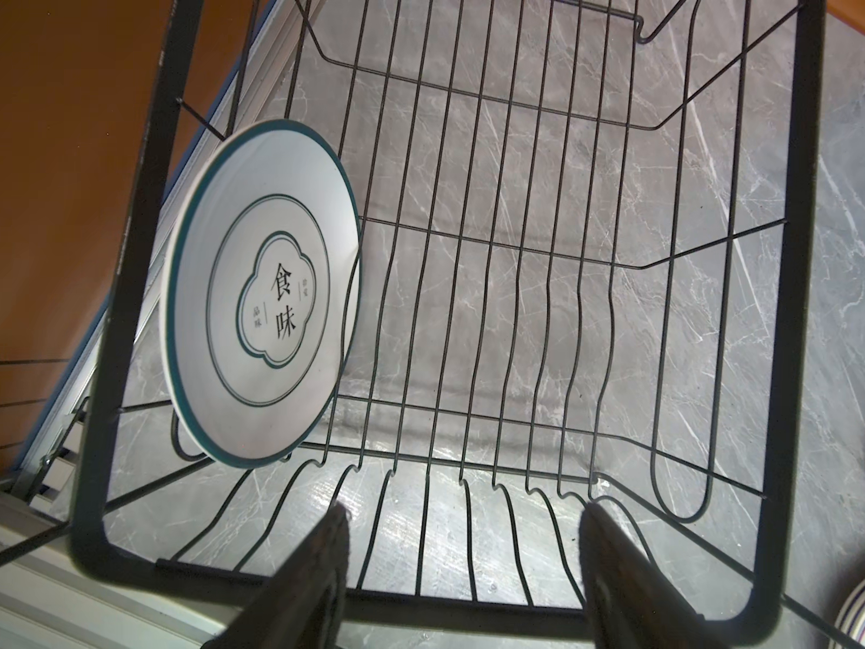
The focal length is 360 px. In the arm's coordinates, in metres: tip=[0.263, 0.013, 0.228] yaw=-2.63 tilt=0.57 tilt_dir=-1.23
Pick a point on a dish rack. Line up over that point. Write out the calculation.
Dish rack: pixel (452, 429)
Where the gripper would land: (434, 411)
Gap right in the picture ≈ 0.015 m
Gap up in the picture ≈ -0.014 m
Picture right, in the arm's axes = (cos(yaw), sin(yaw)) = (cos(-2.63), sin(-2.63)) = (-0.872, -0.490)
Picture up, in the arm's axes = (-sin(yaw), cos(yaw)) = (0.490, -0.872)
Move = gap right * picture right + gap up * picture up = 0.015 * (-0.872, -0.490) + (-0.014) * (0.490, -0.872) = (-0.020, 0.005) m
New position = tip + move = (0.263, 0.013) + (-0.020, 0.005) = (0.243, 0.018) m
Length of the move = sqrt((-0.020)^2 + 0.005^2) = 0.021 m
Lined up to begin with (within 0.02 m)? 0.021 >= 0.02, so no
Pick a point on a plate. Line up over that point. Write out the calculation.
Plate: pixel (260, 276)
Where the gripper would land: (434, 411)
Gap right in the picture ≈ -0.101 m
Gap up in the picture ≈ 0.084 m
Picture right, in the arm's axes = (cos(yaw), sin(yaw)) = (cos(-2.63), sin(-2.63)) = (-0.872, -0.490)
Picture up, in the arm's axes = (-sin(yaw), cos(yaw)) = (0.490, -0.872)
Move = gap right * picture right + gap up * picture up = -0.101 * (-0.872, -0.490) + 0.084 * (0.490, -0.872) = (0.129, -0.024) m
New position = tip + move = (0.263, 0.013) + (0.129, -0.024) = (0.392, -0.011) m
Length of the move = sqrt(0.129^2 + (-0.024)^2) = 0.131 m
Lined up to begin with (within 0.02 m)? 0.131 >= 0.02, so no
